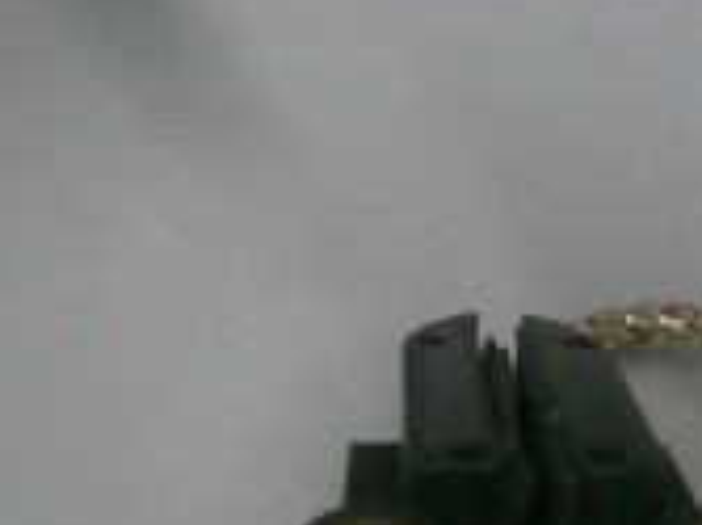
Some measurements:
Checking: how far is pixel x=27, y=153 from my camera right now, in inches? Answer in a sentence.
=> Looking through the camera, pixel x=27, y=153 is about 5.8 in away.
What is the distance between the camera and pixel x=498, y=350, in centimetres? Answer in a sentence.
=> From where the picture was taken, pixel x=498, y=350 is about 9.8 cm away.
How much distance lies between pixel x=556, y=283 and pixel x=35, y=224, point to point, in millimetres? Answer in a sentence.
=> The straight-line distance between pixel x=556, y=283 and pixel x=35, y=224 is 76 mm.
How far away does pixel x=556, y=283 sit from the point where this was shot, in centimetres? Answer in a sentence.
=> Measured from the camera, pixel x=556, y=283 is 12.6 cm away.
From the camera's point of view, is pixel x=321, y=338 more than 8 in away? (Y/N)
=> N
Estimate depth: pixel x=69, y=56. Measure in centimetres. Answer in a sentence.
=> In this image, the depth of pixel x=69, y=56 is roughly 15.7 cm.
